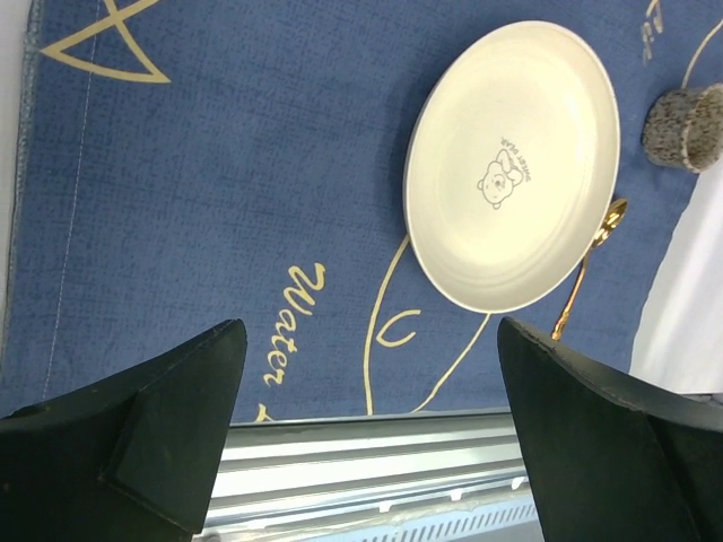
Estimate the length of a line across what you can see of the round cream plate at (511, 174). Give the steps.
Real span ≈ 19.6 cm
Opposite edges: (465, 307), (559, 26)
Span in the image = sqrt((559 - 465)^2 + (307 - 26)^2) = 296 px
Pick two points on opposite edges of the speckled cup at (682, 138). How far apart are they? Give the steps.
Real span ≈ 6.5 cm
Opposite edges: (682, 89), (682, 167)
Span in the image = 167 - 89 = 78 px
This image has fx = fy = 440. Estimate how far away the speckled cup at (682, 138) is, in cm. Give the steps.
Depth = focal length * real span / span in the image = 440 * 6.5 / 78 = 36.7 cm
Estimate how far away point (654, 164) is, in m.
0.40
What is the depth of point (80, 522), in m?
0.07
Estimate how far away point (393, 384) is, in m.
0.34
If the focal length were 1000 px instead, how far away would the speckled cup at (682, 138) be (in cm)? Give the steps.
Depth = focal length * real span / span in the image = 1000 * 6.5 / 78 = 83.3 cm
